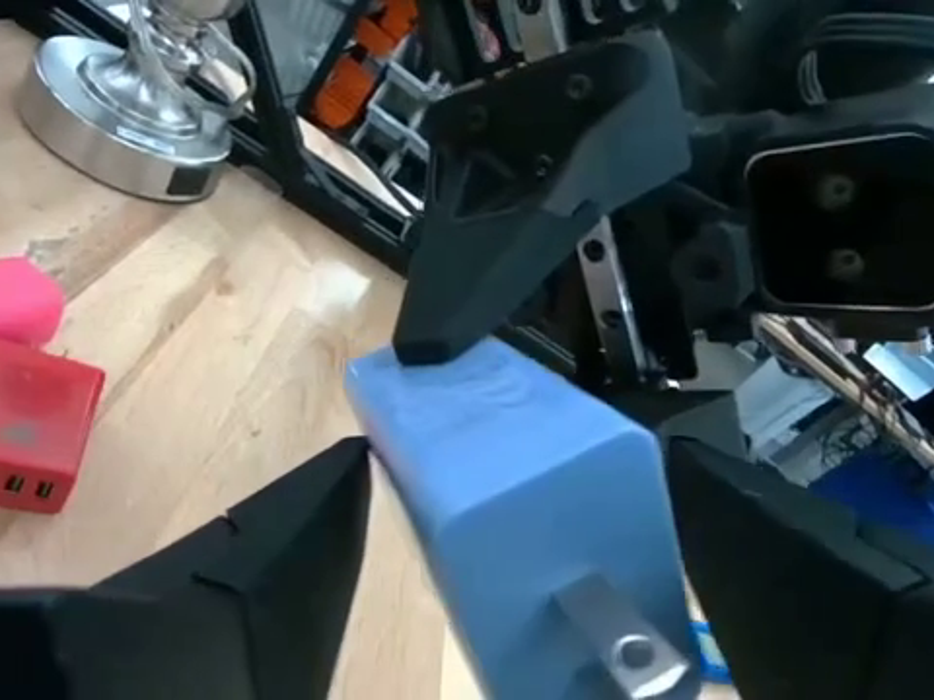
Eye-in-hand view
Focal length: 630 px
Leave the rightmost of the two items and take the other. Which one gets taken, the red USB wall charger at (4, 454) or the light blue block at (522, 467)?
a) the red USB wall charger b) the light blue block
Answer: a)
If this image were projected onto a thin translucent screen, which side of the light blue block at (522, 467) would the red USB wall charger seem to be on, right or left, to someone standing beside the projector?
a) left b) right
Answer: a)
Which would a lidar pulse from the camera bounce back from sooner: the light blue block at (522, 467) or the red USB wall charger?
a) the red USB wall charger b) the light blue block
Answer: b)
